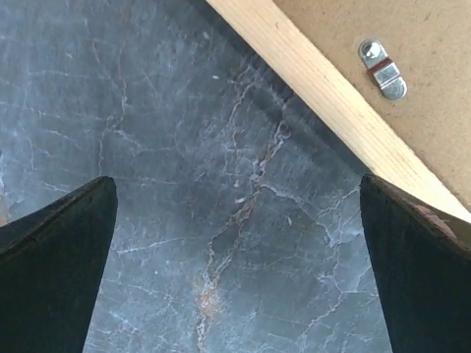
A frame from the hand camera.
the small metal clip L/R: Right.
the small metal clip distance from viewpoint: 144 millimeters.
